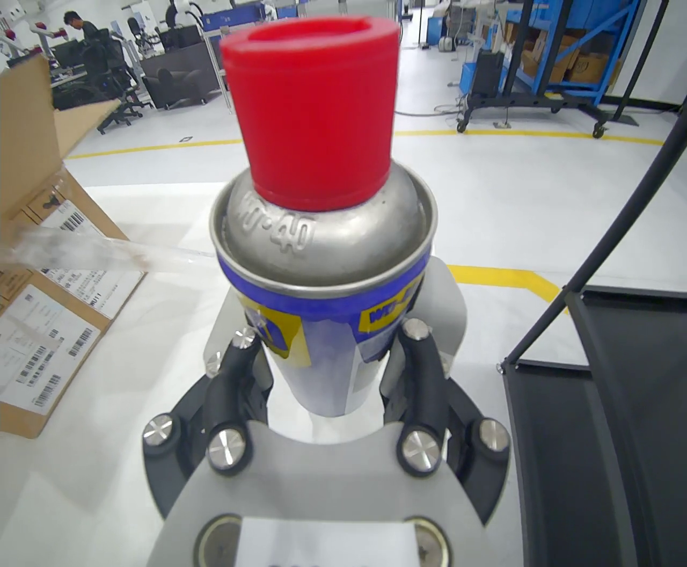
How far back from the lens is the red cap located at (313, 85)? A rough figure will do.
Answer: 43 millimeters.
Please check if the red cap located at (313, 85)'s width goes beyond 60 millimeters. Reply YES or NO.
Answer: NO.
